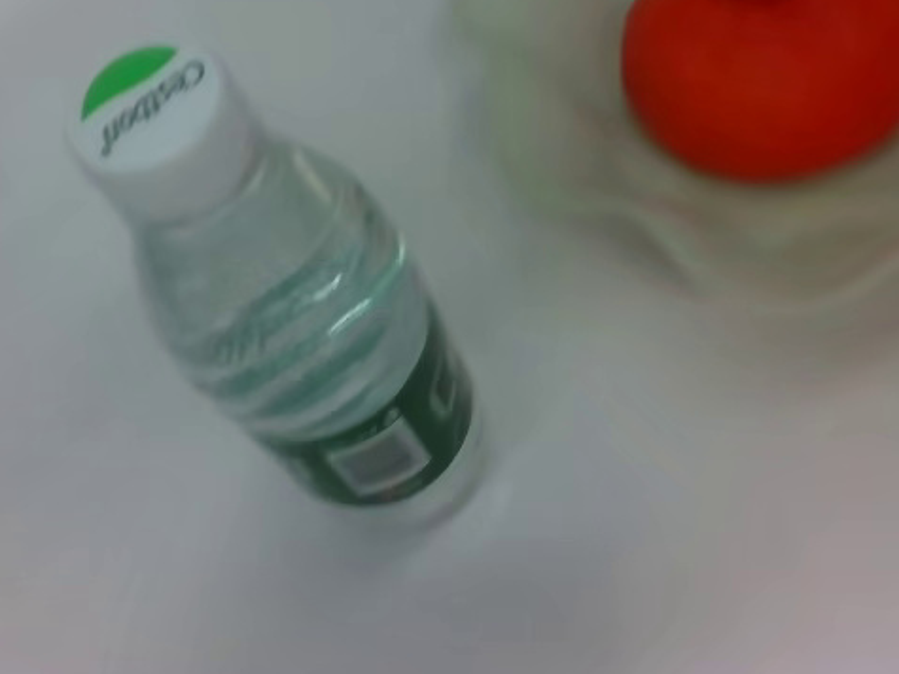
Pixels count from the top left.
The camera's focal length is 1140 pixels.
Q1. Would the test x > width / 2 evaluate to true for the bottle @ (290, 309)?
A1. no

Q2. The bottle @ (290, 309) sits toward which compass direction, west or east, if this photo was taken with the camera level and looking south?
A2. east

